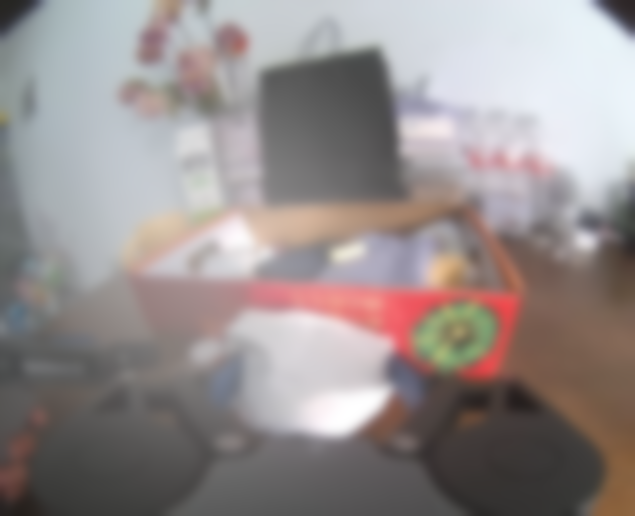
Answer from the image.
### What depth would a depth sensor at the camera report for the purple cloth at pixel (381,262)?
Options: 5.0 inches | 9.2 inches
9.2 inches

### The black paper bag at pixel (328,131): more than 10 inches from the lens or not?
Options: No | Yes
Yes

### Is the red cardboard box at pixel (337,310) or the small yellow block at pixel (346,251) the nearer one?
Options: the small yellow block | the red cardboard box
the red cardboard box

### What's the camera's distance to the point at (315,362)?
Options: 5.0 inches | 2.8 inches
5.0 inches

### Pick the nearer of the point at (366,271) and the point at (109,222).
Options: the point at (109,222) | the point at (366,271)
the point at (366,271)

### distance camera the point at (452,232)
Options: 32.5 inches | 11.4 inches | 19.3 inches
11.4 inches

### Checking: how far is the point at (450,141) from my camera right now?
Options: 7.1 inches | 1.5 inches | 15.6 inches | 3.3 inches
15.6 inches

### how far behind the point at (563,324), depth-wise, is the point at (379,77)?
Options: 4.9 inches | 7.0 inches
7.0 inches

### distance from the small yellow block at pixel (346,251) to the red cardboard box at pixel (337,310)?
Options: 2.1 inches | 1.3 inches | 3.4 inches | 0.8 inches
3.4 inches

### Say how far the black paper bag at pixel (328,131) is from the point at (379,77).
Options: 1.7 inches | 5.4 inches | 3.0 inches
5.4 inches

